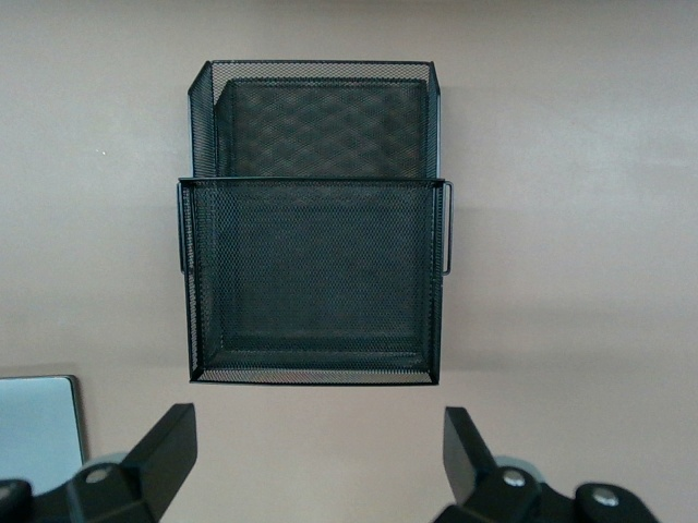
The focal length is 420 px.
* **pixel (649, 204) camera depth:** 538 mm
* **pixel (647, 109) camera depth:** 523 mm
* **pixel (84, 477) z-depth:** 104 mm
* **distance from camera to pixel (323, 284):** 551 mm
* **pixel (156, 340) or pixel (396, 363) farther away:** pixel (156, 340)
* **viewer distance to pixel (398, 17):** 512 mm
